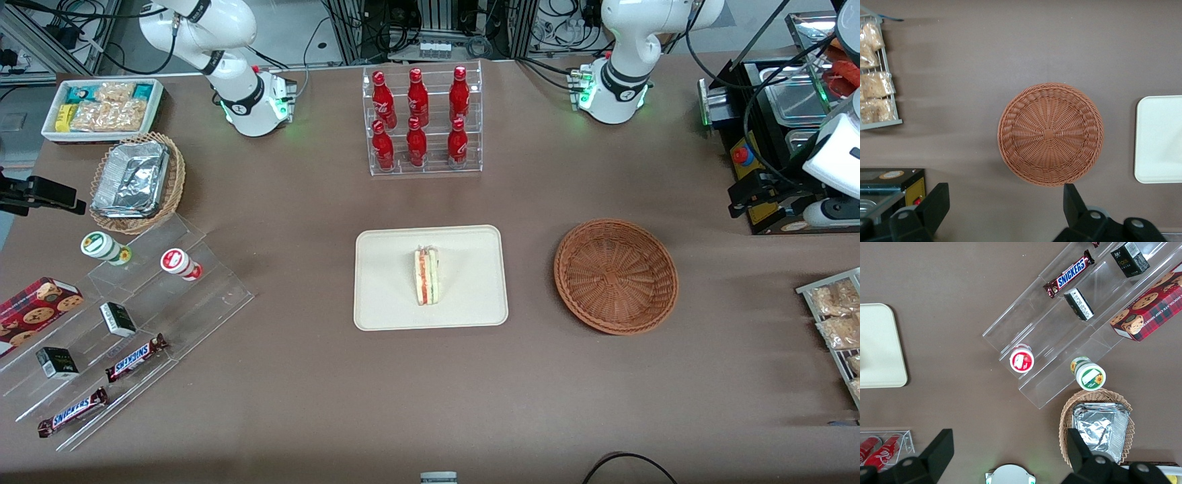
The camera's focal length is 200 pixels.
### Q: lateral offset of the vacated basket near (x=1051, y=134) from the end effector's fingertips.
Right 4.0 inches

